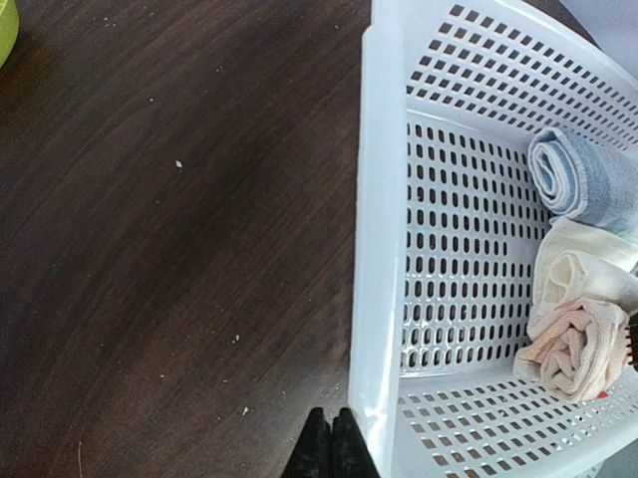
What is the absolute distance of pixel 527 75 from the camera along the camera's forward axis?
16.9cm

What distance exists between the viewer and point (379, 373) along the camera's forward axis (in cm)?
9.4

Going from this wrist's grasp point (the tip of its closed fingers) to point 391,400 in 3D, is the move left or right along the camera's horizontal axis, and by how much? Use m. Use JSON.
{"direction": "right", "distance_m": 0.018}

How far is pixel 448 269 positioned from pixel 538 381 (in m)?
0.113

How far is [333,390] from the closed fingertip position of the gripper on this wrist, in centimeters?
11.6

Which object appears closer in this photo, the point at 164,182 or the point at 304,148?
the point at 164,182

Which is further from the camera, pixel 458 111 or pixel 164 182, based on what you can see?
pixel 458 111

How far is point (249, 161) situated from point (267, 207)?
0.032 metres

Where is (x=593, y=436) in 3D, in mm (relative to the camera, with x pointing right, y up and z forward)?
(164, -115, 139)

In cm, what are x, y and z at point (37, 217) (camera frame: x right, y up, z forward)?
(-19.4, 2.1, 16.6)

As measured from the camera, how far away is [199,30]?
0.200 metres

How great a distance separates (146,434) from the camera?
17.3 centimetres

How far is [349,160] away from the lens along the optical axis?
0.217 meters

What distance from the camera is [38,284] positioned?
164 mm

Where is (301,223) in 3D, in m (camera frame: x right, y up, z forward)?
(-0.016, 0.016, 0.207)

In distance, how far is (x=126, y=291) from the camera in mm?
179

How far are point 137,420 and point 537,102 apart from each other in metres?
0.346

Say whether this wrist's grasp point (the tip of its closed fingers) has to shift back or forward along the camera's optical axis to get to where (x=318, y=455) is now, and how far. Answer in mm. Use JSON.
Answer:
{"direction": "back", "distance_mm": 26}

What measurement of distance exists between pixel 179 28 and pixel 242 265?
0.605 ft

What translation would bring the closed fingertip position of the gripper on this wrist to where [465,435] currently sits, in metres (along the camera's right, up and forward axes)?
(0.073, -0.047, 0.058)

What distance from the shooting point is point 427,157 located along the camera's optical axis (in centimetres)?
21.8

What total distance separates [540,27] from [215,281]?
0.791 feet

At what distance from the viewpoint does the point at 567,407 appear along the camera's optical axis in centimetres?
16.9

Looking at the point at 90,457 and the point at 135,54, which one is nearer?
the point at 90,457

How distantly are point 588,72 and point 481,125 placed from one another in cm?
9.3
